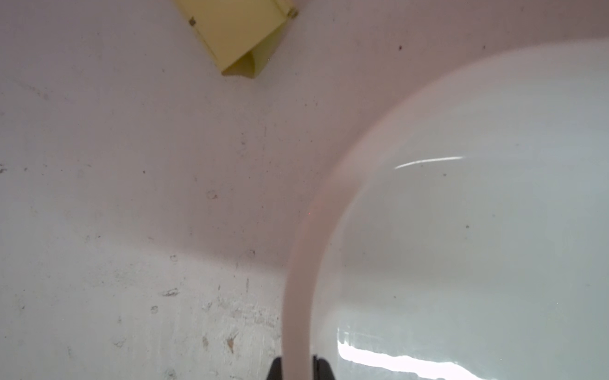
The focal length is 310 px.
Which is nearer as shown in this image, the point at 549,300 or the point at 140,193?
the point at 549,300

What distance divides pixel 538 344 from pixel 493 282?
0.03m

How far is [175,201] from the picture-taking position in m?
0.14

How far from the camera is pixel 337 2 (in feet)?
0.40

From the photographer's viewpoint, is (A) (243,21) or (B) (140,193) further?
(B) (140,193)

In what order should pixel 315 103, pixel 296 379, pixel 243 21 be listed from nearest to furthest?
pixel 296 379, pixel 243 21, pixel 315 103

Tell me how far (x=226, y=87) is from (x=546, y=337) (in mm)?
151

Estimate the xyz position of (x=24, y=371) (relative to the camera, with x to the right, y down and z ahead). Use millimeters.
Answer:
(-143, 87, 152)

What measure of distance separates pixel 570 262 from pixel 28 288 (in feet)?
0.76

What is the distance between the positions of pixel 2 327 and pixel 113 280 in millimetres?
70

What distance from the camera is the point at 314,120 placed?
0.12m

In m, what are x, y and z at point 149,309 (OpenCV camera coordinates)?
(-0.072, 0.052, 0.142)

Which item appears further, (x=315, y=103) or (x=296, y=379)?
(x=315, y=103)

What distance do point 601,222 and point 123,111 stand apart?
18.7 cm

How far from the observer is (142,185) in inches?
5.36

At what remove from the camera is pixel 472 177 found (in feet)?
0.37

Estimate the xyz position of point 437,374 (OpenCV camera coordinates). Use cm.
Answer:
(5.3, 6.9, 12.2)

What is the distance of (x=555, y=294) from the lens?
113 millimetres

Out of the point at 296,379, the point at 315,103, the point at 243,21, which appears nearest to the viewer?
the point at 296,379

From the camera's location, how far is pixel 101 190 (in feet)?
0.45

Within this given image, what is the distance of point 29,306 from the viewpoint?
0.486ft

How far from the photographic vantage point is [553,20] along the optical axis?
0.11 meters
